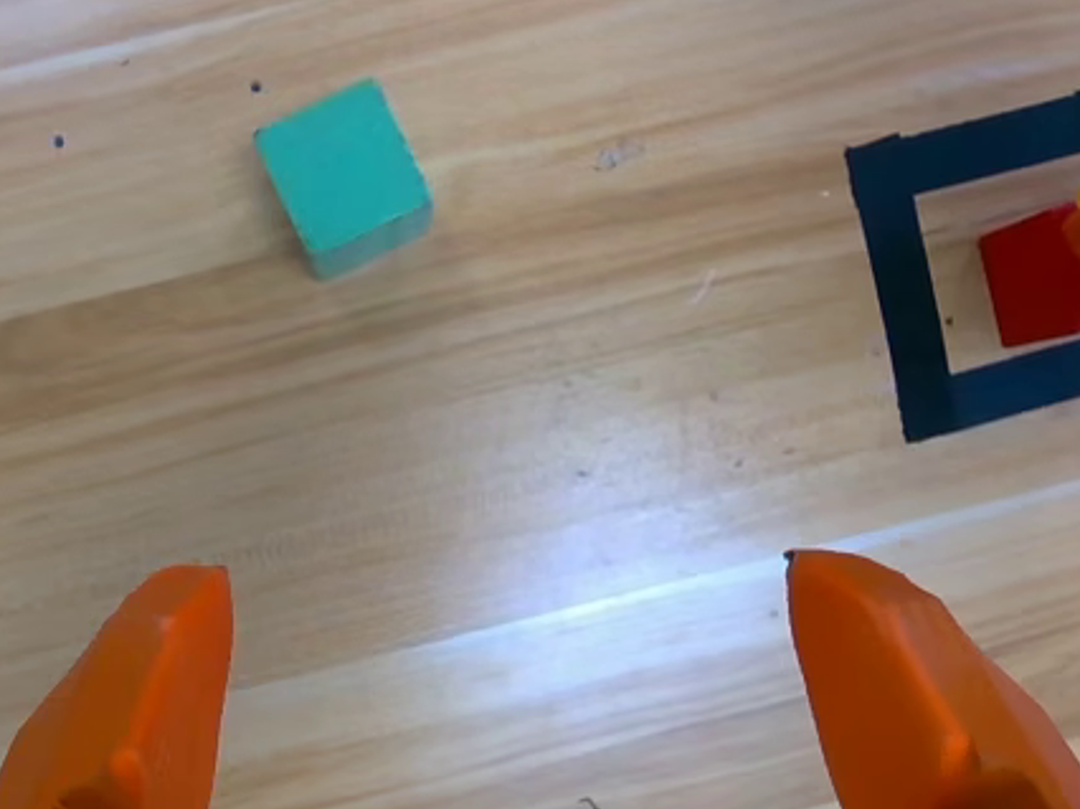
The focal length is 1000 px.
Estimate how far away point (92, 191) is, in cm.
32.6
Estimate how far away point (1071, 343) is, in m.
0.346
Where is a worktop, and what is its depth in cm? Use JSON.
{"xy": [480, 508], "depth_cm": 34.1}
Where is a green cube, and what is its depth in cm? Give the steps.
Pixel: (343, 173)
Opposite edges: (312, 105), (382, 252)
Apparent size = √((382 - 312)² + (252 - 105)²) = 163 px
Real size ≈ 4.7 cm
Distance = focal length · real size / apparent size = 1000 · 4.7 / 163 = 28.8 cm
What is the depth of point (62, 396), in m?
0.331
